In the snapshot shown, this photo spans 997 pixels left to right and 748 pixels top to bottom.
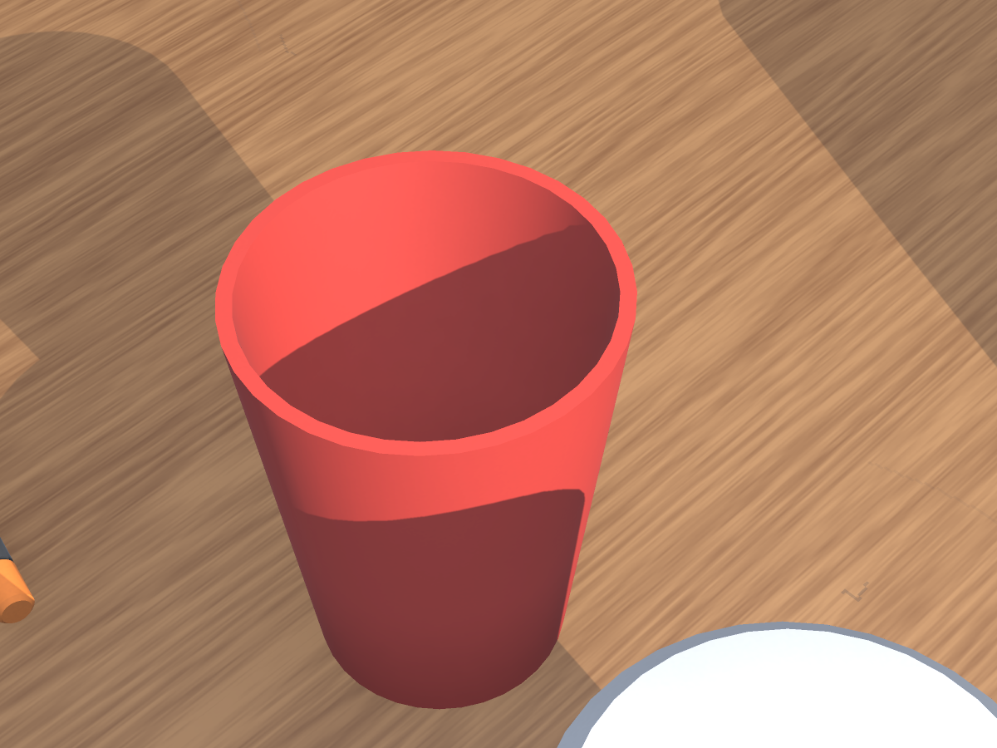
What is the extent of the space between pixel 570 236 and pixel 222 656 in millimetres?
119

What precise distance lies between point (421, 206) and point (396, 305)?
0.024 meters

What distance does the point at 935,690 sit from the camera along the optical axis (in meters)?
0.275

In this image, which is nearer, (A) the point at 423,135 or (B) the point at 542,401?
(B) the point at 542,401

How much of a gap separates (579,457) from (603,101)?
0.200 meters

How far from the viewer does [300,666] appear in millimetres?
409

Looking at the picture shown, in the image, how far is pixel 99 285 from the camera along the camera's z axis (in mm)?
482

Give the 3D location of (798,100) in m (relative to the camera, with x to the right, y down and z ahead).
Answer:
(0.080, -0.073, 0.526)

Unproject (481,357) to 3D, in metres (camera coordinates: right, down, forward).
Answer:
(-0.003, -0.003, 0.401)

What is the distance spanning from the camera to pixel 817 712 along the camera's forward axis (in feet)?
0.895

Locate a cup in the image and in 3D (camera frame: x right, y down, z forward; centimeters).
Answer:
[431,353], at (-1.4, -0.4, 40.2)

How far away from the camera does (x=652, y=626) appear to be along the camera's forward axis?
41.5 centimetres

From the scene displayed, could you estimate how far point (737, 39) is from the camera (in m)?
0.543

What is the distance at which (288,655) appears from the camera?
411 mm

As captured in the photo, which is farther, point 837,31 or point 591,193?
point 837,31

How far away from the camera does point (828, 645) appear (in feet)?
0.919

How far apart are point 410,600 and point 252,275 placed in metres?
0.067
